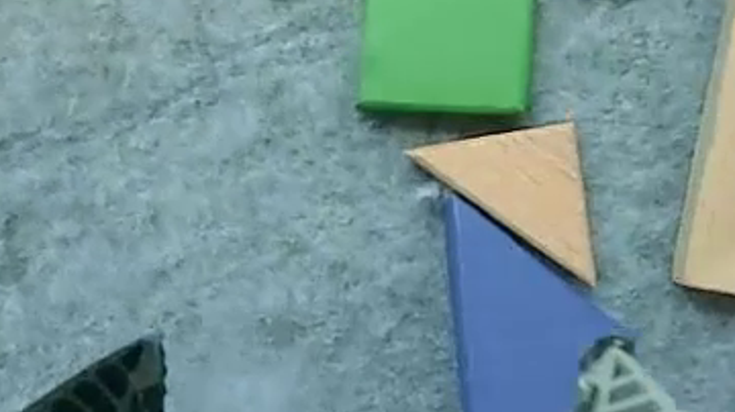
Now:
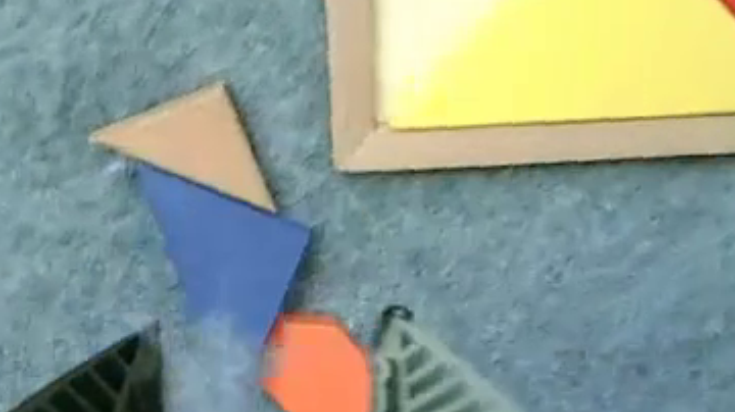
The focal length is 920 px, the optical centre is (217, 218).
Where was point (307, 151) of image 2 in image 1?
[646, 237]
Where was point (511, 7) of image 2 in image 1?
out of view
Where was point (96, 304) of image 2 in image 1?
[346, 358]
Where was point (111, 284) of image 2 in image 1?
[371, 338]
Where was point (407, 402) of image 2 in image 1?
on the gripper
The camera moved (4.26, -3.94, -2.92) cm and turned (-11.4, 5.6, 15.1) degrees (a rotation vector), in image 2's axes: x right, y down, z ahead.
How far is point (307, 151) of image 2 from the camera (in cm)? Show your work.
Same point in image 1: (646, 237)
Lens distortion: small
With the camera's turn undone = (646, 237) rotated by (11.4, -5.6, -15.1) degrees = (518, -43)
Shift in x = 518 − 307 = 211 px
Pixels from centre = 518 − 217 = 301 px
Depth = (focal length × move right − pixels from centre × move ahead) ÷ shift = (920 × 4.26 − 301 × (-2.92)) ÷ 211 = (3919.2 − (-878.92)) ÷ 211 = 4798.12 ÷ 211 = 22.7 cm
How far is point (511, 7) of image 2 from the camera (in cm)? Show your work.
Same point in image 1: out of view, so can't triangulate
Estimated depth ≈ 20.6 cm
